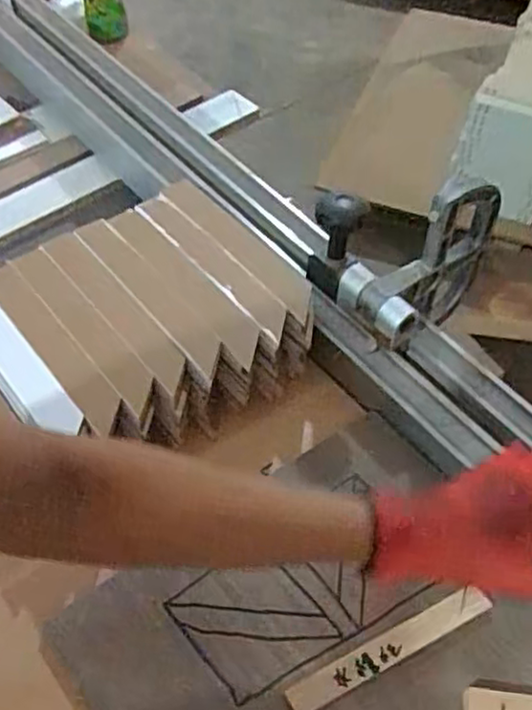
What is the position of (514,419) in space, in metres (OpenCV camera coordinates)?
(0.218, 0.060, 0.606)

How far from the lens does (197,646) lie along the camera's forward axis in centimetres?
50.0

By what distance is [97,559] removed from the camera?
41.3 centimetres

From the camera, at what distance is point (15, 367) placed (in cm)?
60.7

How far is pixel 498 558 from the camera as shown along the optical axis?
439 mm

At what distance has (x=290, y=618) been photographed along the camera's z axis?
1.706ft

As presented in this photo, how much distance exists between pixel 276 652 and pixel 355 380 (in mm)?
277

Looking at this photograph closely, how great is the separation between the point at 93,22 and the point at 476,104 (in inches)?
42.31

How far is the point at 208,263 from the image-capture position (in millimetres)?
698

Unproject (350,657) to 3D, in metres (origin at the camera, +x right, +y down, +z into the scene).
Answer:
(0.065, 0.233, 0.493)

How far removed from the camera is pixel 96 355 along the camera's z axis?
61.6 cm

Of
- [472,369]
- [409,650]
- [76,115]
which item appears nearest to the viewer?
[409,650]

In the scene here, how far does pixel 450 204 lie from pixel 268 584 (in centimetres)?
34.9

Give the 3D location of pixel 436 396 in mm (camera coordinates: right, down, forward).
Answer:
(156, 42, 634)

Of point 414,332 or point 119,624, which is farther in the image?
point 414,332

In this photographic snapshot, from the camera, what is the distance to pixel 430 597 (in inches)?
20.62

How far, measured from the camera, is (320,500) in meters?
0.461

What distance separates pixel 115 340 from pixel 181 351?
0.064 metres

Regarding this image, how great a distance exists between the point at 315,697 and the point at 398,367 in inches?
12.29

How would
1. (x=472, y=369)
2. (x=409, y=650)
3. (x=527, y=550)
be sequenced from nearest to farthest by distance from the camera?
1. (x=527, y=550)
2. (x=409, y=650)
3. (x=472, y=369)

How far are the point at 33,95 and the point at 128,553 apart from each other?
2.984 feet

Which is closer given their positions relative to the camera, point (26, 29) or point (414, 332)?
point (414, 332)

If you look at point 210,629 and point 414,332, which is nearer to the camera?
point 210,629
